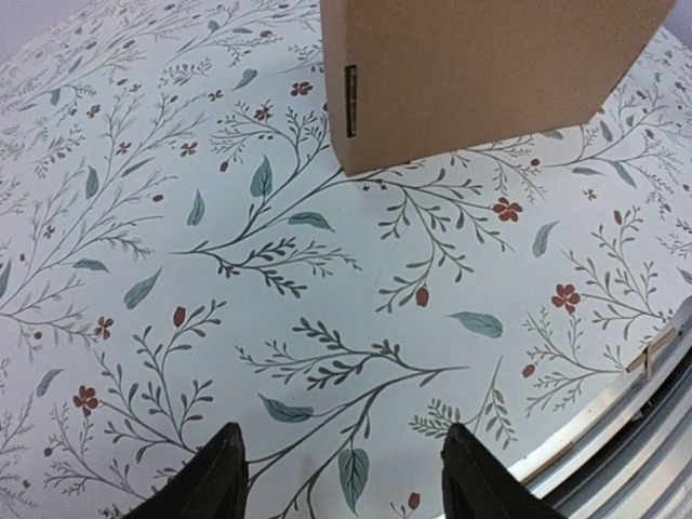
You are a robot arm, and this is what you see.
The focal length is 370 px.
The box at <428, 76> is located 15.8 cm from the end effector's fingertips.
